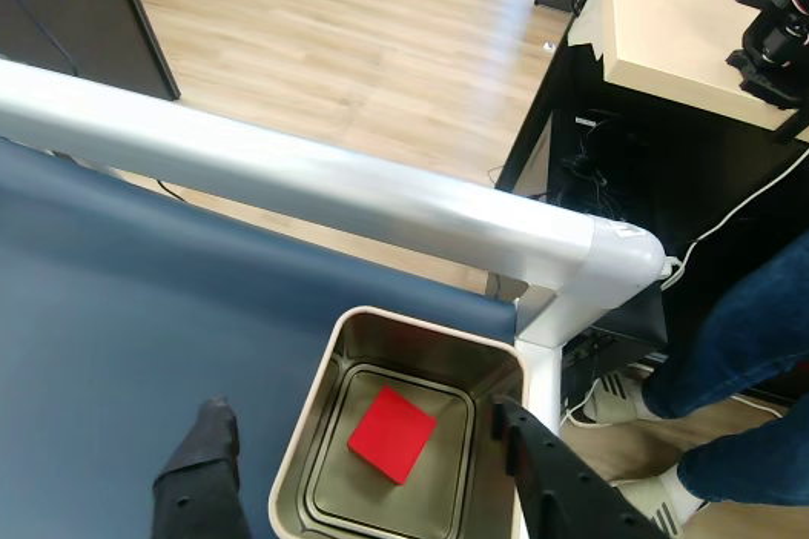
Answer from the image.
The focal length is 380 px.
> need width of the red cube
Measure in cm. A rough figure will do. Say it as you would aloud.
Three centimetres
